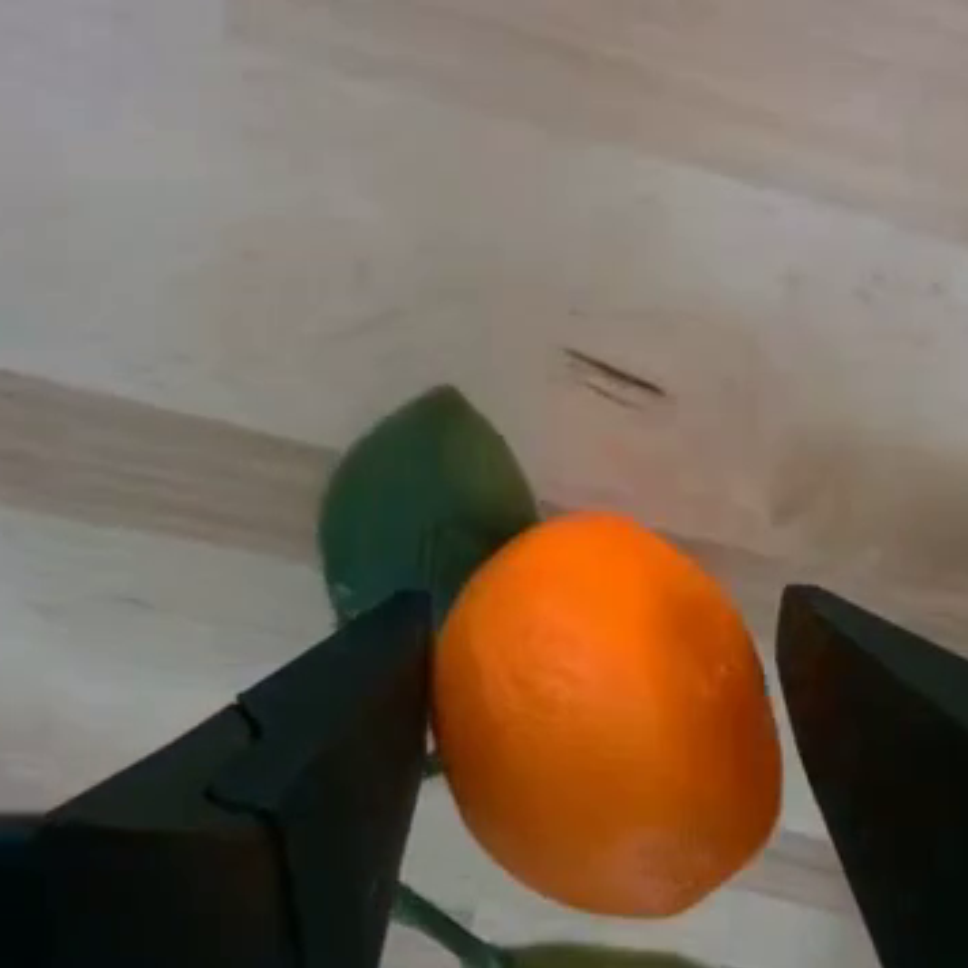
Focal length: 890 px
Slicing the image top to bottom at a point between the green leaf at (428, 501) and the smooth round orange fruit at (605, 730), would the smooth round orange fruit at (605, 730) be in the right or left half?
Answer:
right
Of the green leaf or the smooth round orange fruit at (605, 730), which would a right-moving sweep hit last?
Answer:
the smooth round orange fruit
